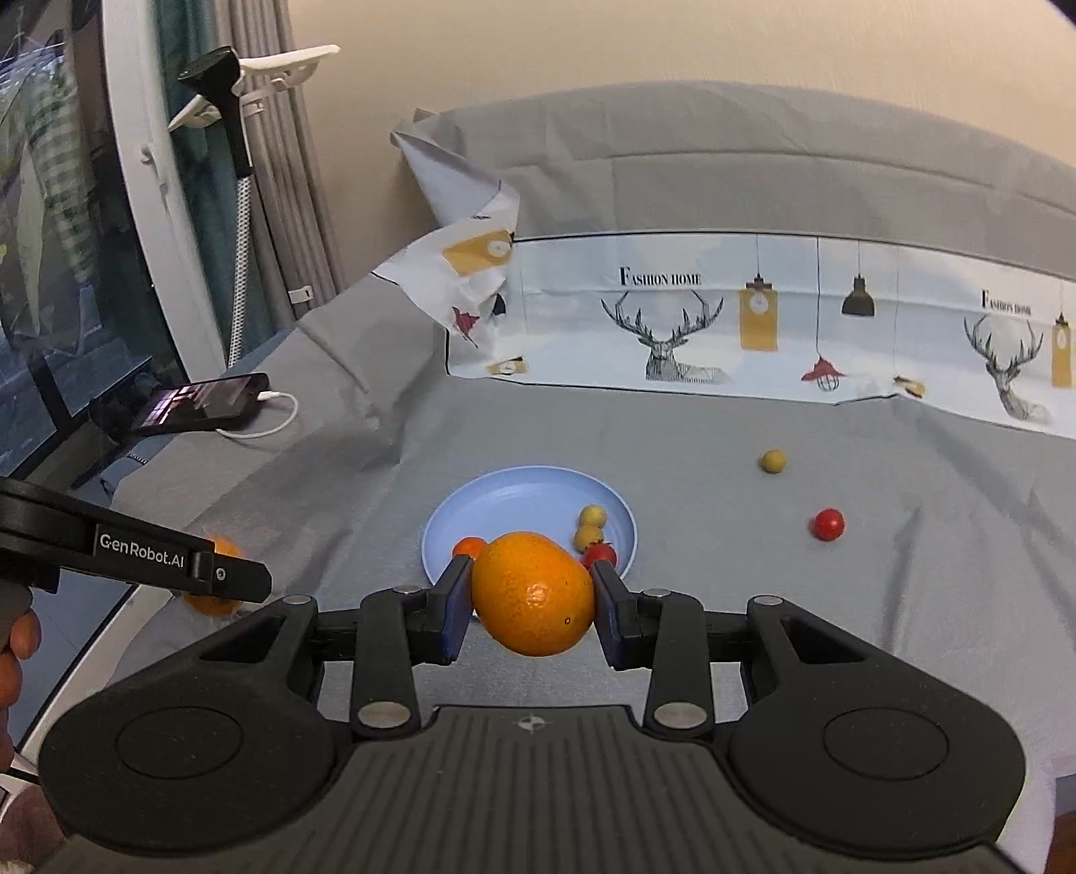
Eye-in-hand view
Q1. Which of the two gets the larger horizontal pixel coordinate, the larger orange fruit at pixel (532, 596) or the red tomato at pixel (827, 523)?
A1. The red tomato

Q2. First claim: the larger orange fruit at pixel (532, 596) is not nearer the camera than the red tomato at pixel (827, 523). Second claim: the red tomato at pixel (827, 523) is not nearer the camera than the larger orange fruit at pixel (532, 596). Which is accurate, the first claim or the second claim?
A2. The second claim

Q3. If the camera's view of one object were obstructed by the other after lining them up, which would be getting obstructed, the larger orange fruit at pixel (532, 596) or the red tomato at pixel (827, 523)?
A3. The red tomato

